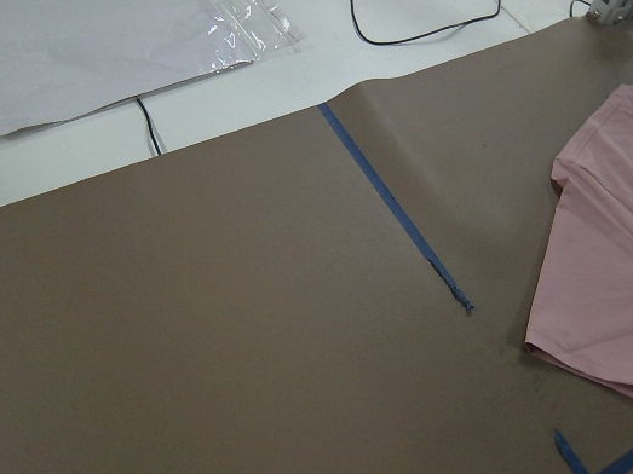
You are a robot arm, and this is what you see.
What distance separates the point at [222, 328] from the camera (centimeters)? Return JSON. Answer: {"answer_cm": 39.5}
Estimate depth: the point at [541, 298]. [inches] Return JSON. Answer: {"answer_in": 17.2}
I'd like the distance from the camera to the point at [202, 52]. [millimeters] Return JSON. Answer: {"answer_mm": 691}
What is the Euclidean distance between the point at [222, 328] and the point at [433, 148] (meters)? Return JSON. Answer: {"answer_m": 0.255}
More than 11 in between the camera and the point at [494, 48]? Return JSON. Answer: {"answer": true}
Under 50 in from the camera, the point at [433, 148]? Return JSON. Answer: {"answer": true}
